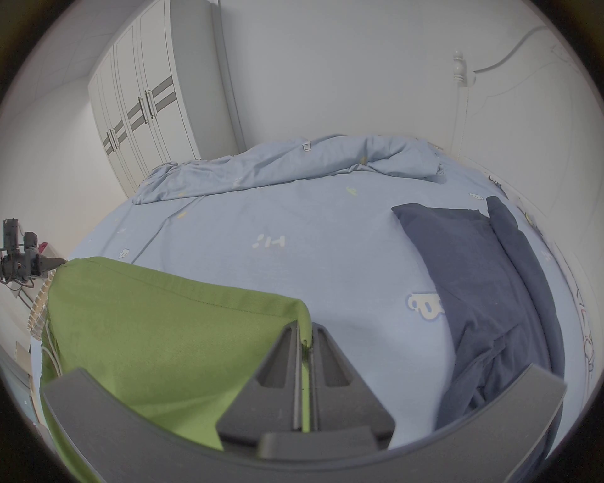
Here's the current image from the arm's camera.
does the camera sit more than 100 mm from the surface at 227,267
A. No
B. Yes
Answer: B. Yes
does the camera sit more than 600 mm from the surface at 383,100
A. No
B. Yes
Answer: B. Yes
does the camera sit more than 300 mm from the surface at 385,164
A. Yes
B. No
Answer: A. Yes
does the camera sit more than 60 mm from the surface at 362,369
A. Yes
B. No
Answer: A. Yes
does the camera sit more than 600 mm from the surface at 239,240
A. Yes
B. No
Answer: B. No
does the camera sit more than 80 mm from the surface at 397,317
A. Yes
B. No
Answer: A. Yes
